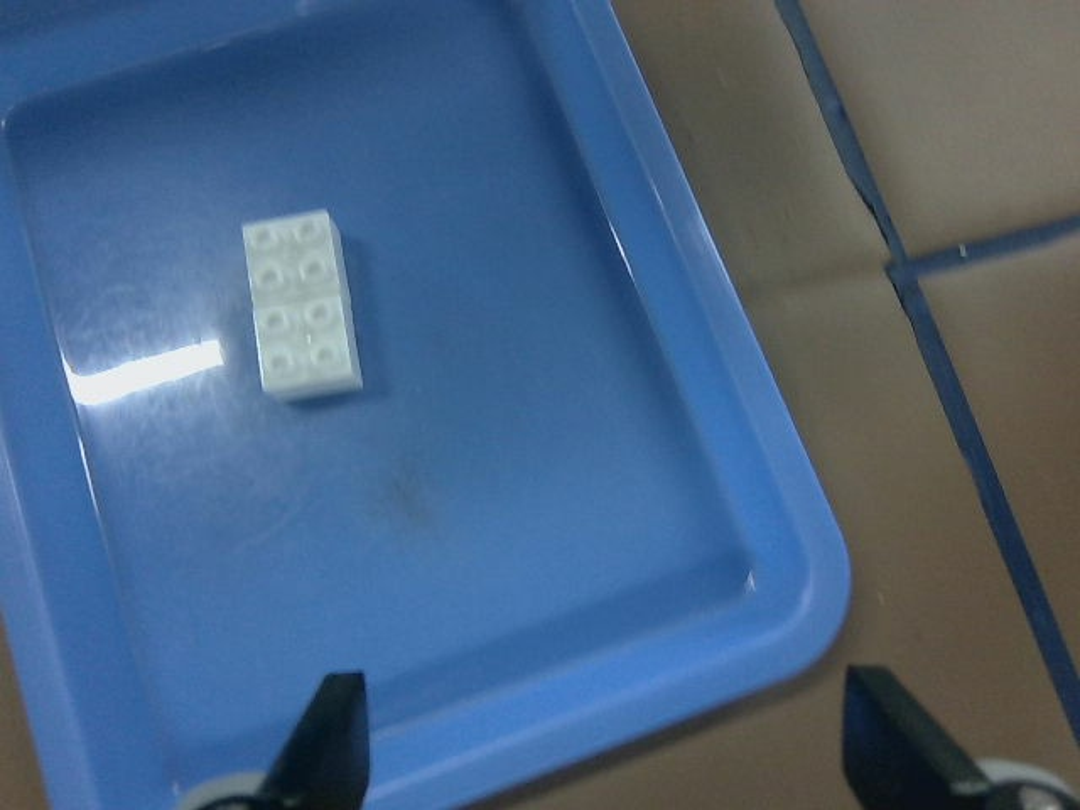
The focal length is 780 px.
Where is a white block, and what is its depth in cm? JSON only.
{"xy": [306, 336], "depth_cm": 28.1}
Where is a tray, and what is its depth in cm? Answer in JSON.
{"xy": [561, 527], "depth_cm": 28.9}
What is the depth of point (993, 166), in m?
0.32
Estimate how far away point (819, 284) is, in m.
0.31
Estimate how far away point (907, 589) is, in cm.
28.7
